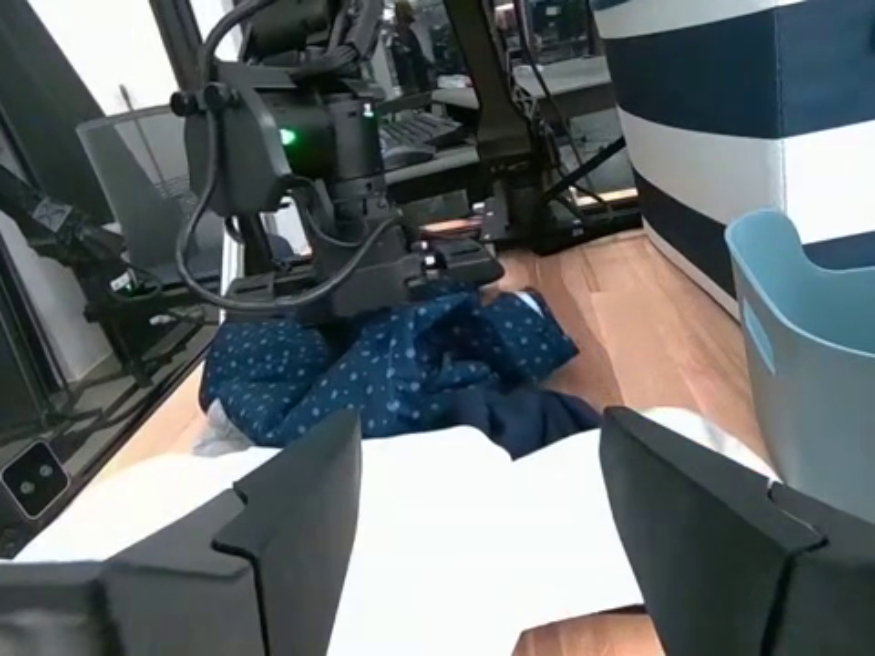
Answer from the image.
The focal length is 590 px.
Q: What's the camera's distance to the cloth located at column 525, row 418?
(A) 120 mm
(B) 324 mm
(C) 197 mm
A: B
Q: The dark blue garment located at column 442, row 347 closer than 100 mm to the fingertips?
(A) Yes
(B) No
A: B
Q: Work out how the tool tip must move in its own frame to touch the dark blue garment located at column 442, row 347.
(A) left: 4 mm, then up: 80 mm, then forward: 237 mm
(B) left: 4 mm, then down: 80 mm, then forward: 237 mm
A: B
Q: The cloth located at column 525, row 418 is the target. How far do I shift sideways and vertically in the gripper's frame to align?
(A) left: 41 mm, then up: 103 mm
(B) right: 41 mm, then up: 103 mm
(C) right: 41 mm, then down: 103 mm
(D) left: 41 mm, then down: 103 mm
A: C
